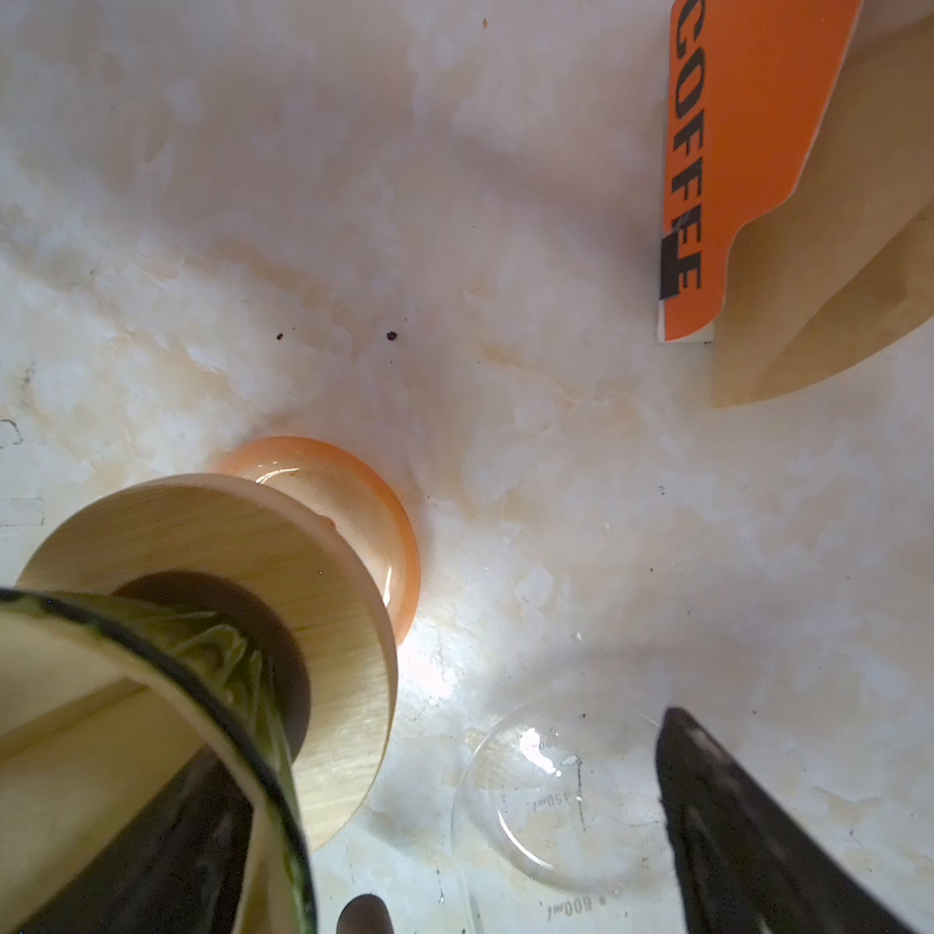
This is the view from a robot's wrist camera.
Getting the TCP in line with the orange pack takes 8.0 centimeters to the right and 11.1 centimeters up.
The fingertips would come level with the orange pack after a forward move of 9.8 centimeters.
